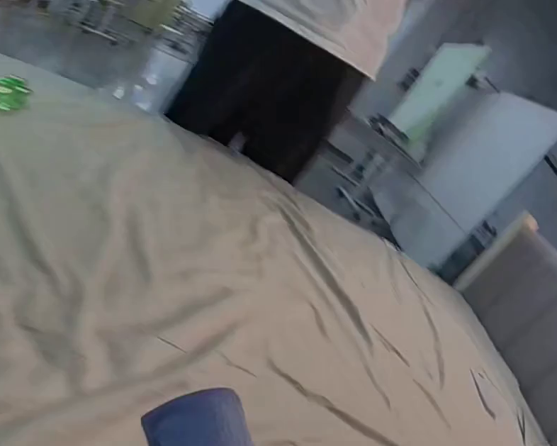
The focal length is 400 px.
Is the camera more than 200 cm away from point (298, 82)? no
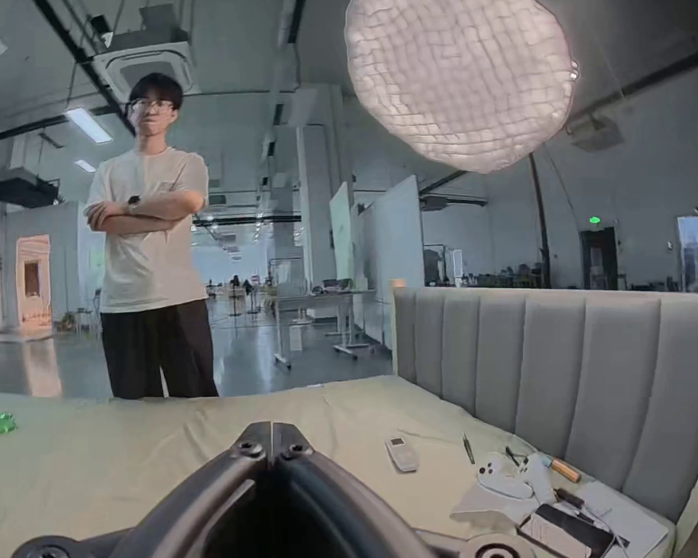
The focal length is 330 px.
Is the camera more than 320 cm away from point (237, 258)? yes
